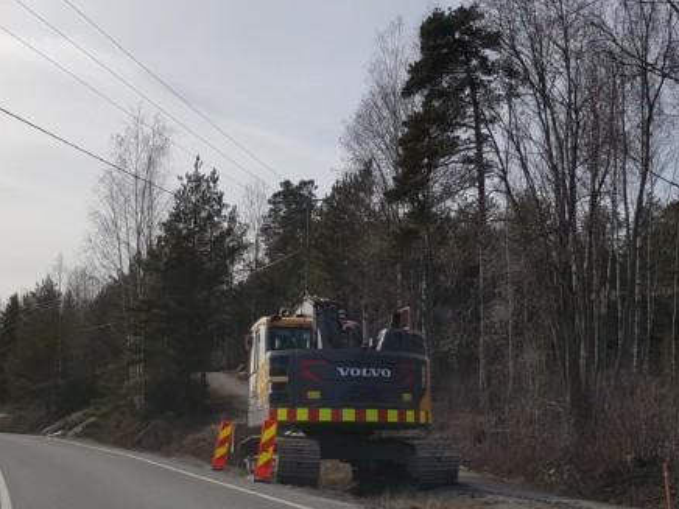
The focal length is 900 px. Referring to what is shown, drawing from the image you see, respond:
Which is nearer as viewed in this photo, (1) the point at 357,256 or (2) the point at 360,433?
(2) the point at 360,433

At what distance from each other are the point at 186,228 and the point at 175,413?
31.8 ft

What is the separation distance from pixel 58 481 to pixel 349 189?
1076 inches

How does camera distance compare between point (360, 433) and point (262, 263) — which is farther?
point (262, 263)

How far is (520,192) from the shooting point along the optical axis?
79.5ft

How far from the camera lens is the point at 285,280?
6100 cm

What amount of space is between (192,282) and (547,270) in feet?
86.4

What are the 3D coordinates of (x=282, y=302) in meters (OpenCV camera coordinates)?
(-3.84, 3.26, 60.50)

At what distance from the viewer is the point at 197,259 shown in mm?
46262

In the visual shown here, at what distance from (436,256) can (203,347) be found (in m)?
15.7

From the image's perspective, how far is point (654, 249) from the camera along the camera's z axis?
41.9 meters

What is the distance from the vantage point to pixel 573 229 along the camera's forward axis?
22700 millimetres

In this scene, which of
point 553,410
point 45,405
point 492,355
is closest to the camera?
point 553,410

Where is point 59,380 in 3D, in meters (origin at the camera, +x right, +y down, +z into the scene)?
(-20.86, 9.41, 66.58)

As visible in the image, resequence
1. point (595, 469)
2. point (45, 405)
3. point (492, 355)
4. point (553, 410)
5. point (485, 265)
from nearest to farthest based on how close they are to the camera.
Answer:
point (595, 469) < point (553, 410) < point (485, 265) < point (492, 355) < point (45, 405)

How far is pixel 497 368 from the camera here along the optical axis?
3465cm

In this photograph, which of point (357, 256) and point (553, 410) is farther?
point (357, 256)

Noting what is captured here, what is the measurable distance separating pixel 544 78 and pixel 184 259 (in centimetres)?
2668

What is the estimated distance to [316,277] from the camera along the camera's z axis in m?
47.7

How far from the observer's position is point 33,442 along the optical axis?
122 ft

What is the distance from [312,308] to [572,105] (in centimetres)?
880

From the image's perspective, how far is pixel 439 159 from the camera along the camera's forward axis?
28215 mm

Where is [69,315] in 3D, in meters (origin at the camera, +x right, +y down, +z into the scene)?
(-23.39, 5.26, 77.32)
